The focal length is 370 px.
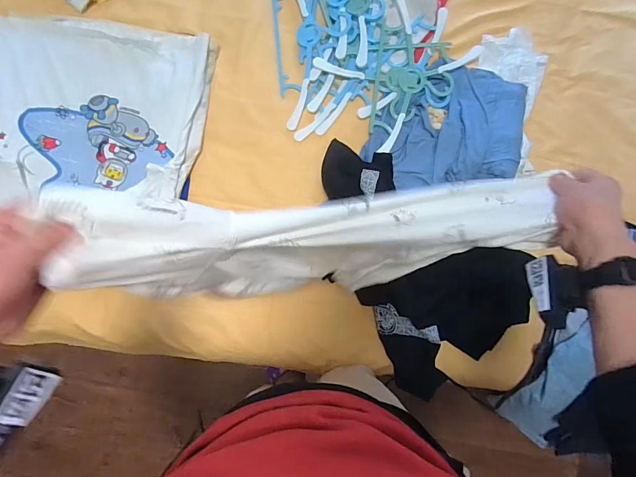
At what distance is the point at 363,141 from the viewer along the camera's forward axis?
30.52 inches

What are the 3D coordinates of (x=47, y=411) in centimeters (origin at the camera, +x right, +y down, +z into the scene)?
(-81.9, 52.4, 113.4)

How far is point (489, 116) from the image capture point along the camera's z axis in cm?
77.3

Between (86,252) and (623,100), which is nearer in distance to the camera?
(86,252)

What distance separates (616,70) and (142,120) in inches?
41.09

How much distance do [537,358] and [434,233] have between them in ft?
1.708

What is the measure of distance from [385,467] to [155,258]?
0.775 feet

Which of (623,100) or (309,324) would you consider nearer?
(309,324)

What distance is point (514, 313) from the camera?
2.358 ft

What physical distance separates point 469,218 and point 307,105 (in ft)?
1.623

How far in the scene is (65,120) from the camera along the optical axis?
74.8 centimetres

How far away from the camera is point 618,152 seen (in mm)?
799

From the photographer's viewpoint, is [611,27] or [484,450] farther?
[484,450]

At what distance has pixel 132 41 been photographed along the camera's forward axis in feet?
2.494

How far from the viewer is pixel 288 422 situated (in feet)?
0.933

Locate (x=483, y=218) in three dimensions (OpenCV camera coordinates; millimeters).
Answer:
(180, -21, 407)

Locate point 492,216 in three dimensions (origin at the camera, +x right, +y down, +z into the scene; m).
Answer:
(0.191, -0.024, 0.409)

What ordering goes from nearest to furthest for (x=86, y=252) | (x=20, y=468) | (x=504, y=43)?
1. (x=86, y=252)
2. (x=504, y=43)
3. (x=20, y=468)

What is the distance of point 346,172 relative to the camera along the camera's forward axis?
0.775 metres

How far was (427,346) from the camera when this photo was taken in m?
0.713

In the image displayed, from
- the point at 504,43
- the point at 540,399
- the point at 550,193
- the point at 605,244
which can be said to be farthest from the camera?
the point at 504,43

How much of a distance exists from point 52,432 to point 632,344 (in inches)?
57.44

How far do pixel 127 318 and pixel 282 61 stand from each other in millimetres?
618
